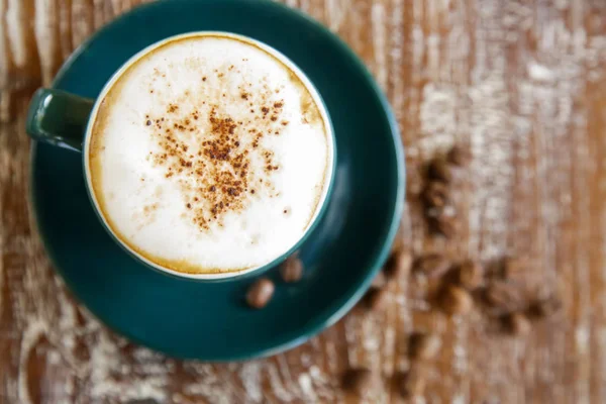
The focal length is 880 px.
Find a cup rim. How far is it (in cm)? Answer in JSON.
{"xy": [227, 273], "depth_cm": 30.2}
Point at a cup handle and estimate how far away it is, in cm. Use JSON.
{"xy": [59, 118], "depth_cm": 31.2}
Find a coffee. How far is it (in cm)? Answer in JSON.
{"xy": [210, 155], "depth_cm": 30.5}
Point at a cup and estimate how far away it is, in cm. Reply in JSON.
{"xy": [81, 122], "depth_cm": 31.2}
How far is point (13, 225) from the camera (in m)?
0.385
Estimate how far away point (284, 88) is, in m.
0.305
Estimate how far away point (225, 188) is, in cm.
30.4
